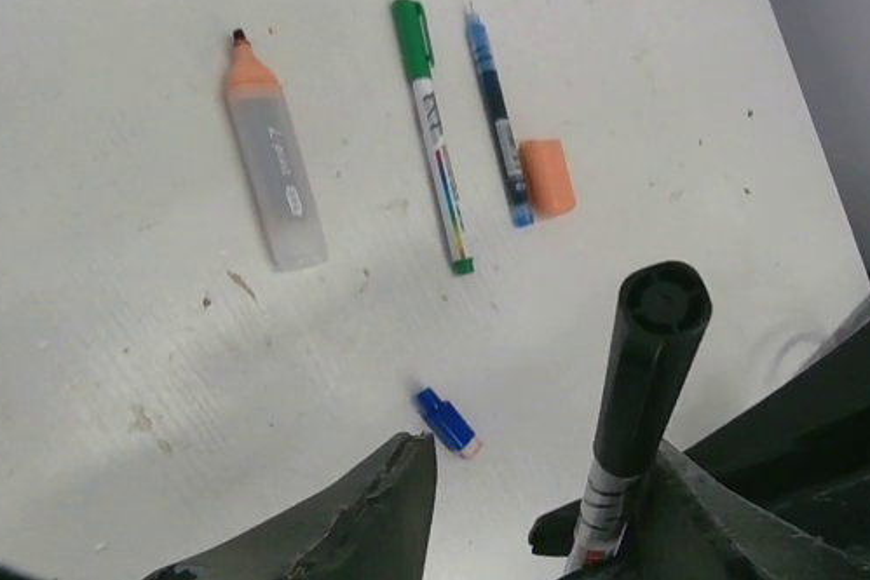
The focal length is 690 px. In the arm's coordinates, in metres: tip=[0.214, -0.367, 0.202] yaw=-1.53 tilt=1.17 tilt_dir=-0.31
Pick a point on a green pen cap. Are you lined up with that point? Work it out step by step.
Green pen cap: at (410, 18)
Spot straight below the gripper: (273, 459)
Offset right in the picture ≈ 0.045 m
Offset up in the picture ≈ 0.218 m
Picture right, in the arm's axes = (cos(yaw), sin(yaw)) = (cos(-1.53), sin(-1.53)) = (0.041, -0.999)
Picture up, in the arm's axes = (-sin(yaw), cos(yaw)) = (0.999, 0.041)
Move = offset right × picture right + offset up × picture up = 0.045 × (0.041, -0.999) + 0.218 × (0.999, 0.041) = (0.220, -0.036) m
New position = tip + move = (0.214, -0.367) + (0.220, -0.036) = (0.434, -0.403) m
Distance to move = √(0.220² + (-0.036)²) = 0.223 m
Lined up (within 0.02 m)? 0.223 ≥ 0.02, so no
